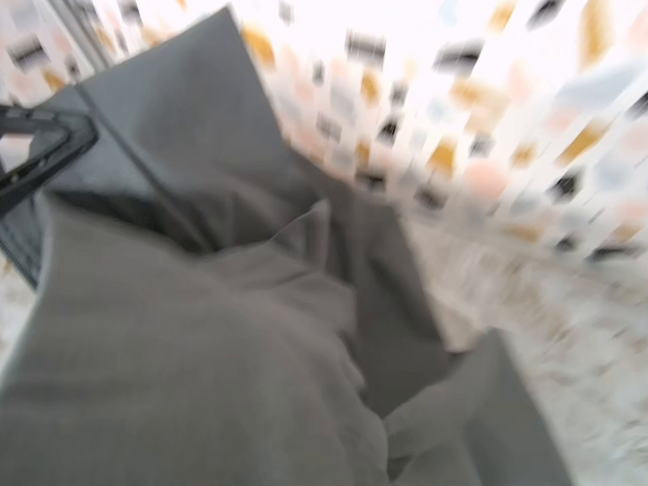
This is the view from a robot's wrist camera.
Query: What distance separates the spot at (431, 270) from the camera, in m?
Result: about 0.472 meters
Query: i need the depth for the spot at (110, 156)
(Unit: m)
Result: about 0.220 meters
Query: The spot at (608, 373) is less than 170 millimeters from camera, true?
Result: no
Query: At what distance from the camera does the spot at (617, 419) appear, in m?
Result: about 0.346 meters
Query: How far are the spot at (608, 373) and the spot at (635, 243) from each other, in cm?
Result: about 16.3 centimeters
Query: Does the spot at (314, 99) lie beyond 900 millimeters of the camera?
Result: no
